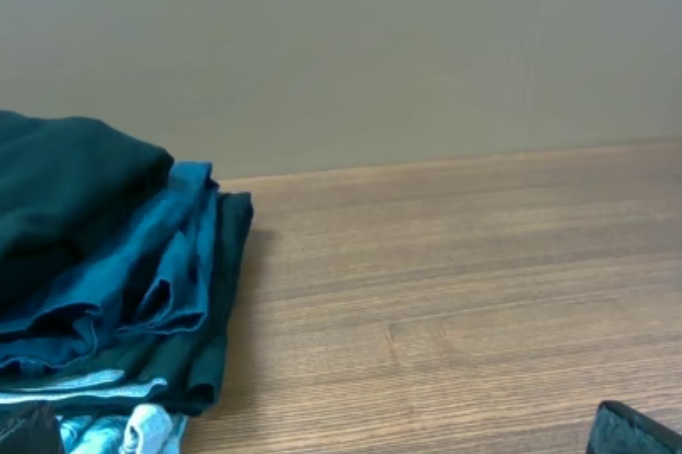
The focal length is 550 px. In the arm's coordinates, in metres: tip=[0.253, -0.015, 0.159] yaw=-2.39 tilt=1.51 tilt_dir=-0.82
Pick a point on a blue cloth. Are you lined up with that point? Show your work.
Blue cloth: at (135, 291)
Where the gripper would land if lowered vertically: below the image
Error right in the image ≈ -0.112 m
Error up in the image ≈ 0.184 m
Image right, in the arm's axes = (cos(yaw), sin(yaw)) = (cos(-2.39), sin(-2.39)) = (-0.731, -0.683)
Image up, in the arm's axes = (-sin(yaw), cos(yaw)) = (0.683, -0.731)
Move = error right × image right + error up × image up = -0.112 × (-0.731, -0.683) + 0.184 × (0.683, -0.731) = (0.208, -0.058) m
Target = tip + move = (0.253, -0.015) + (0.208, -0.058) = (0.461, -0.073) m
Distance to move = √(0.208² + (-0.058)²) = 0.216 m
Lined up (within 0.02 m)? 0.216 ≥ 0.02, so no
